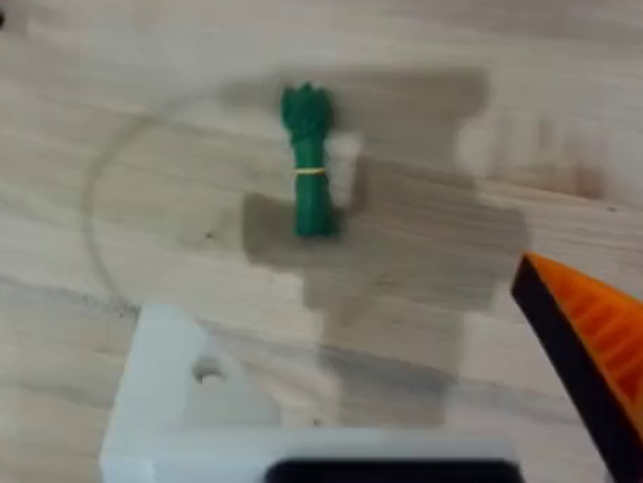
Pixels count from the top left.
From the viewpoint of this photo, the dark green vegetable @ column 308, row 159 is 33cm away.
Seen from the camera, the spot at pixel column 112, row 390 lies at a depth of 38cm.
The estimated depth of the spot at pixel column 363, row 150 from the camera is 35cm.
From where the picture was taken, the spot at pixel column 215, row 70 is about 34cm away.
